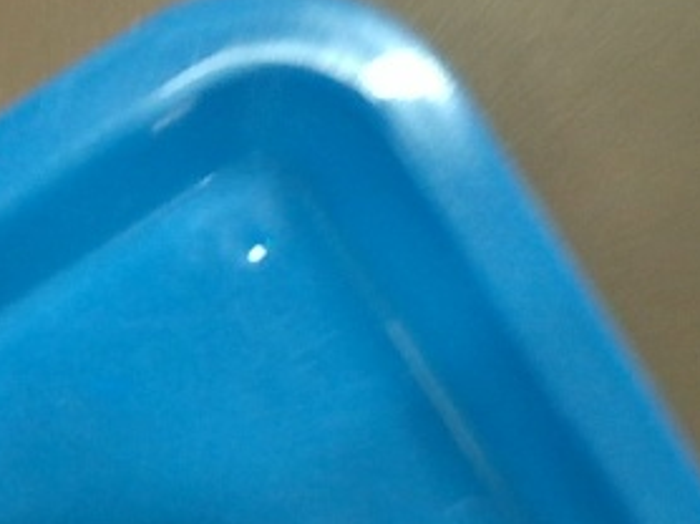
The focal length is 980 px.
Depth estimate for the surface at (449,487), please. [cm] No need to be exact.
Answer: About 19 centimetres.
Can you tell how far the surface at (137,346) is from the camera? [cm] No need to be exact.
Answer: I'd estimate 18 centimetres.
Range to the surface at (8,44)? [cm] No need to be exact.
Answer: About 18 centimetres from the camera.
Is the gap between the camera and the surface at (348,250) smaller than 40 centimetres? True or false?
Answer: true
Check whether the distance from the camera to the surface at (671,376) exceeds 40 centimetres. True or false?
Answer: false
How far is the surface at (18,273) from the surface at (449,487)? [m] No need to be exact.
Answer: That's roughly 0.09 metres.
